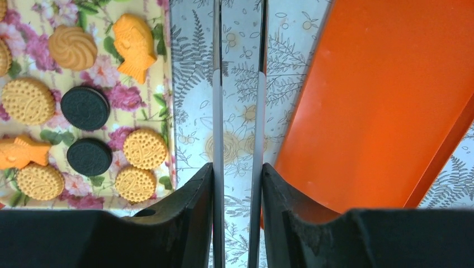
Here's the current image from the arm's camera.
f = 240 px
**From the camera's view, which side of the gripper is the round tan cookie at [40, 180] not on, left or right?**
right

**With y pointing up, when moving the mouse from the black cookie at [84, 104] to the round tan cookie at [40, 180], is the vertical offset positive or negative?**
negative

